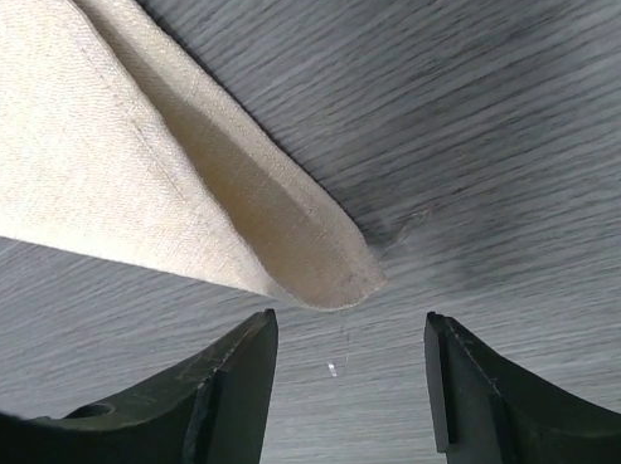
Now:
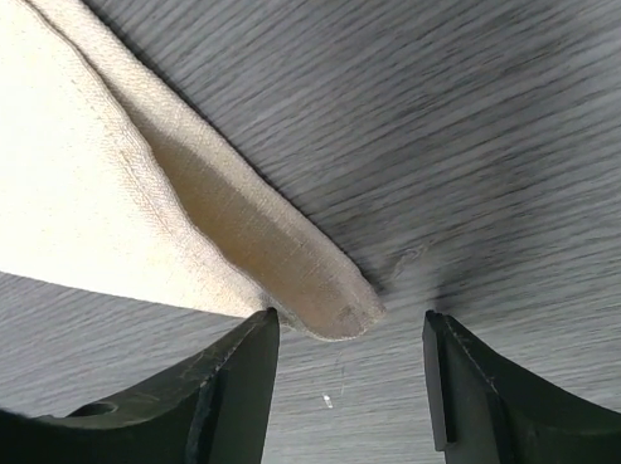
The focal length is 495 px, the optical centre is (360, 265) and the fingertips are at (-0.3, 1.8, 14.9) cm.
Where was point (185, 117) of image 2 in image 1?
[202, 83]
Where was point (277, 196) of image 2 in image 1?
[289, 161]
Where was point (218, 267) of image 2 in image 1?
[226, 237]
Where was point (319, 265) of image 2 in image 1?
[326, 231]
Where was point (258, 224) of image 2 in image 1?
[270, 190]
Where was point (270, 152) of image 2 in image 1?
[283, 118]
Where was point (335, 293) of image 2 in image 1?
[339, 260]
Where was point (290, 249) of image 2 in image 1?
[299, 215]
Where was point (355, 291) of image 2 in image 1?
[359, 257]
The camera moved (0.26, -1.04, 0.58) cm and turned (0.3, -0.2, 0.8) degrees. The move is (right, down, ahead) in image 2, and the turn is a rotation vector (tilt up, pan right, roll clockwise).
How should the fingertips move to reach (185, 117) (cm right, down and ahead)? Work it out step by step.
In image 1: (202, 83)
Lens distortion: small
Corrected for the turn = (202, 83) rotated by (-0.3, 0.2, -0.8) degrees = (202, 88)
Parallax in y = 88 - 117 = -29 px
Pixels from centre = 88 - 265 = -177 px
Depth = (focal length · move down - pixels from centre · move ahead) / parallax = (495 · (-1.04) - (-177) · 0.58) / (-29) = (-514.8 - (-102.66)) / (-29) = -412.14 / (-29) = 14.2 cm
Right of the camera = (x - centre x) · depth / focal length = (185 - 360) · 14.2 / 495 = -5.0 cm
Down from the camera = (y - centre y) · depth / focal length = (117 - 265) · 14.2 / 495 = -4.2 cm
Offset = (right, down, depth) - fingertips = (-5.0, -4.2, 14.2) - (-0.3, 1.8, 14.9) = (-4.7, -6.0, -0.7) cm
Would the fingertips close on that exact spot? no
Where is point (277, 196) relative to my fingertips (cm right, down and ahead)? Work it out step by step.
In image 1: (289, 161)
Lens distortion: small
Corrected for the turn = (289, 161) rotated by (-0.3, 0.2, -0.8) degrees = (289, 165)
Parallax in y = 165 - 196 = -31 px
Pixels from centre = 165 - 265 = -100 px
Depth = (focal length · move down - pixels from centre · move ahead) / parallax = (495 · (-1.04) - (-100) · 0.58) / (-31) = (-514.8 - (-58)) / (-31) = -456.8 / (-31) = 14.7 cm
Right of the camera = (x - centre x) · depth / focal length = (277 - 360) · 14.7 / 495 = -2.5 cm
Down from the camera = (y - centre y) · depth / focal length = (196 - 265) · 14.7 / 495 = -2.0 cm
Offset = (right, down, depth) - fingertips = (-2.5, -2.0, 14.7) - (-0.3, 1.8, 14.9) = (-2.2, -3.8, -0.2) cm
Would the fingertips close on that exact spot? no
